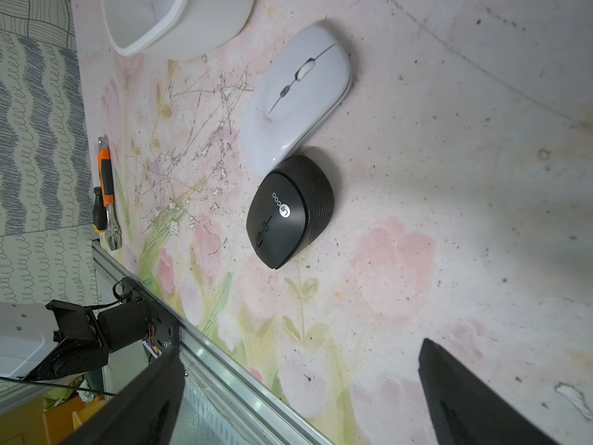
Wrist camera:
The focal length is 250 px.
Prompt: What move do the gripper fingers need, in their own frame, to reach the loose white mouse at pixel <294, 100>? Give it in m. Format: JSON Count left and down and forward as positive.
Response: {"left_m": 0.005, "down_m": -0.079, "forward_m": 0.123}

Prompt: tell me up or down in the wrist image to point at the loose black mouse at pixel <286, 212>
Format: JSON
Response: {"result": "up"}

Prompt: Along the approach direction, how far is the loose black mouse at pixel <286, 212> past the fingertips? Give it in m. Format: JSON
Response: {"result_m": 0.101}

Prompt: quick check: the loose black mouse at pixel <286, 212> left or right of the tool tip
Format: JSON
Response: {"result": "left"}

